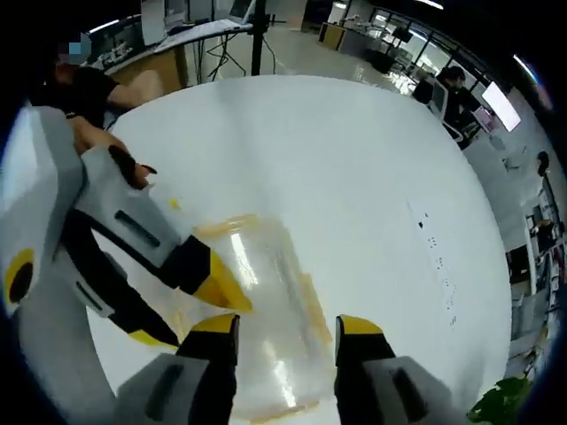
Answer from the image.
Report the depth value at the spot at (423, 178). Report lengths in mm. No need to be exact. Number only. 328
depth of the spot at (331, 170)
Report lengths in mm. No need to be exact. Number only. 283
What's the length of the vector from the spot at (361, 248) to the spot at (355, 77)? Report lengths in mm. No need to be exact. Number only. 3019
